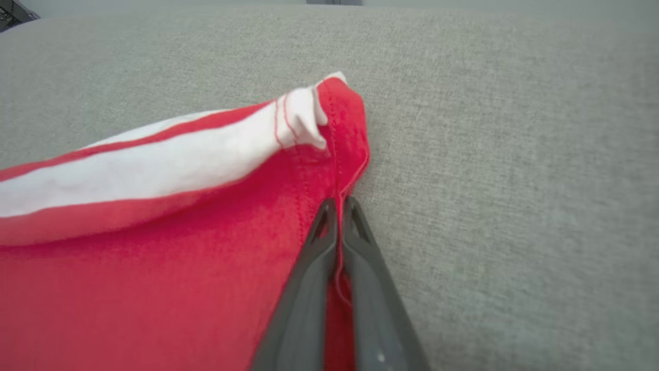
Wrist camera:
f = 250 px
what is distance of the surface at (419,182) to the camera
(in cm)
10.3 cm from the camera.
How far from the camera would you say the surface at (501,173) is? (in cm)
Somewhere near 9.9 cm.
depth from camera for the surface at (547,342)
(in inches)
Its depth is about 2.9 in.
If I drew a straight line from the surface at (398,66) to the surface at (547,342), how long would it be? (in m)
I get 0.131 m.
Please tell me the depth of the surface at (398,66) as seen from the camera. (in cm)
Roughly 13.6 cm.
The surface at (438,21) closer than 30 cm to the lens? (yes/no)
yes
